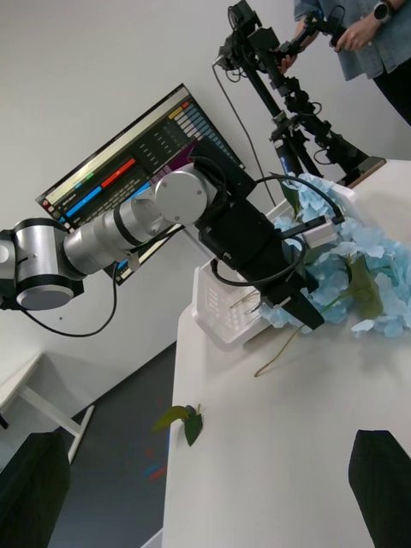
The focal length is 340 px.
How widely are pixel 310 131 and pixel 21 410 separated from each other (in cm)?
315.4

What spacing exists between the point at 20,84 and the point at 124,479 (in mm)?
2502

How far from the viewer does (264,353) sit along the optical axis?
0.612 metres

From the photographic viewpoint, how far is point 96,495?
2.031 meters

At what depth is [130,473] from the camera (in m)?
1.959

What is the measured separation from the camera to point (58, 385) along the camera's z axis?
2.988 m

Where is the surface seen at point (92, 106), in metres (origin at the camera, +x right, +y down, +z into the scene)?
(-0.705, -1.099, 2.176)

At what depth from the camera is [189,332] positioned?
36.18 inches

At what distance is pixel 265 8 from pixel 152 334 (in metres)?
2.409

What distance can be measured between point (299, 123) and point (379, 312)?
0.839 metres

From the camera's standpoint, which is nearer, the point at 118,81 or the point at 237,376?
the point at 237,376

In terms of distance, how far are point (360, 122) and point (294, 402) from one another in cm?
234.5

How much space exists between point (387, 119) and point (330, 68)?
0.517 m

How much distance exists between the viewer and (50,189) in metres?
1.902

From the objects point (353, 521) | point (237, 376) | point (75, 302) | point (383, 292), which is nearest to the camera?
point (353, 521)

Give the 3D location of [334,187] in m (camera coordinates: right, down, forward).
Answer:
(0.248, -0.163, 0.625)

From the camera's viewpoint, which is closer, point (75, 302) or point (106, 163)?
point (106, 163)

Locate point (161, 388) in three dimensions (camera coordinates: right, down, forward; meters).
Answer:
(-0.294, 0.837, 2.486)

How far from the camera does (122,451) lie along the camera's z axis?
86.79 inches

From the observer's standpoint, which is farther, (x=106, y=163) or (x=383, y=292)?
(x=106, y=163)

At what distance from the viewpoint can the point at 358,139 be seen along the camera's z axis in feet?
7.518

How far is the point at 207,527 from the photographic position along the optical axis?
0.422m

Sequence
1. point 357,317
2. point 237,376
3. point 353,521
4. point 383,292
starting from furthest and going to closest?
1. point 237,376
2. point 357,317
3. point 383,292
4. point 353,521
